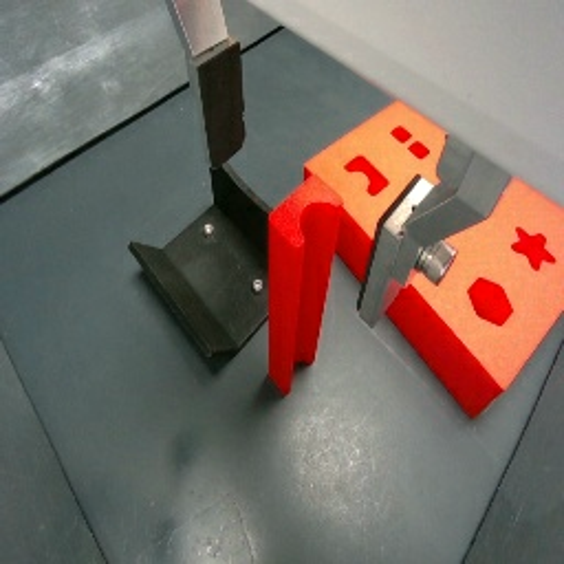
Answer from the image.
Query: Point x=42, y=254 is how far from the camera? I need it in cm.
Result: approximately 35.5 cm
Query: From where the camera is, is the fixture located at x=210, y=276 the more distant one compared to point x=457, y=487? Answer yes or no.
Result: yes
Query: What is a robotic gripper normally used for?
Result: It is normally used for grasping, holding and moving objects.
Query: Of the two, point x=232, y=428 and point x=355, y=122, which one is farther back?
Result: point x=355, y=122
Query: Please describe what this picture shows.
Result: The picture shows a tall red notched piece standing on a grey surface between gripper fingers, with a black holder and an orange-red block with shaped cut-outs nearby.
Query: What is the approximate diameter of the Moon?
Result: About 3,475 kilometres.
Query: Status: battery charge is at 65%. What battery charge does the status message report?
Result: The reported battery charge is 65%.
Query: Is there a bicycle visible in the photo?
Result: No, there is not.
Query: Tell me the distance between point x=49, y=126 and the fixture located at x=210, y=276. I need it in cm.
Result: approximately 25.2 cm
